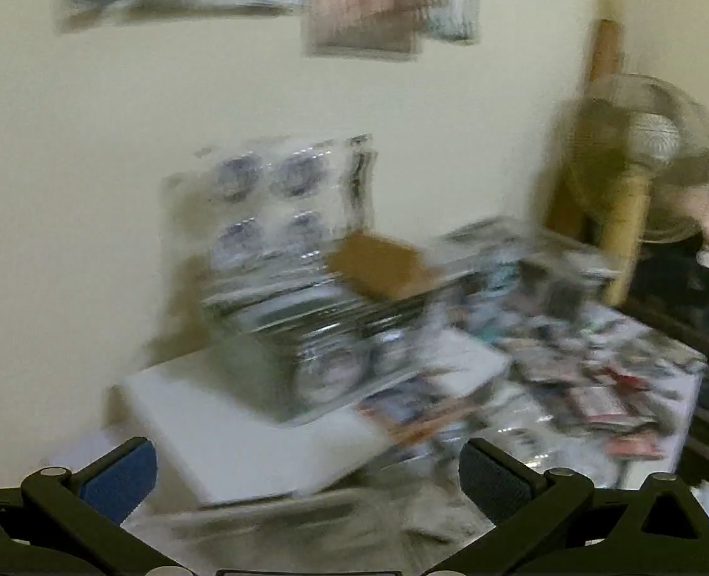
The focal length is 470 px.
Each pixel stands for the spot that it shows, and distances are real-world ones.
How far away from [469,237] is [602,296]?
12.88 inches

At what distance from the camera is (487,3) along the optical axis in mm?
709

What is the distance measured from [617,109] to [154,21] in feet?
3.158

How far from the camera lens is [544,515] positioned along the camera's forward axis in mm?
75

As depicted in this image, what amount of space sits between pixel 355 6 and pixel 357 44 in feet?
0.173

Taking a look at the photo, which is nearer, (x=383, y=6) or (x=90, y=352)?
(x=90, y=352)

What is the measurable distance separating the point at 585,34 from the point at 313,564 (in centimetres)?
130.5

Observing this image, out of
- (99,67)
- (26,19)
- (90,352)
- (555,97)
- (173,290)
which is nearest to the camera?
(26,19)

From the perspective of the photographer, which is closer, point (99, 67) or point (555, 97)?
point (99, 67)

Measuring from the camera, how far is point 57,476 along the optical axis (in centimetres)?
8.2

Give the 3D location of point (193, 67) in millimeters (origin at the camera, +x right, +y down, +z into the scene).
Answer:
(-159, -231, 427)

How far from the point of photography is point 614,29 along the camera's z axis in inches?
40.34

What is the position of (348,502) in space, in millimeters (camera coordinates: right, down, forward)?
(-2, 168, 344)

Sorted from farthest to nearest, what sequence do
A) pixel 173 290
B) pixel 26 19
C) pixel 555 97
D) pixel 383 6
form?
pixel 555 97
pixel 383 6
pixel 173 290
pixel 26 19

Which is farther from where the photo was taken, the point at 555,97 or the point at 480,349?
the point at 555,97

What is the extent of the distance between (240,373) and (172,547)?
0.198m

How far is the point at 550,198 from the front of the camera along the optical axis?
1089 mm

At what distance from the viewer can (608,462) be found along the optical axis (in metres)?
0.453

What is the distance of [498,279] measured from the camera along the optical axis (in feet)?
2.308

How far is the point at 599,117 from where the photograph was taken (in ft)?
3.063

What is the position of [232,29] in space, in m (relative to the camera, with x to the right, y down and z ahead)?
(-0.122, -0.281, 0.439)

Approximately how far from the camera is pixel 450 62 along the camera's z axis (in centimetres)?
69.1

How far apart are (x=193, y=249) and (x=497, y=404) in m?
0.389
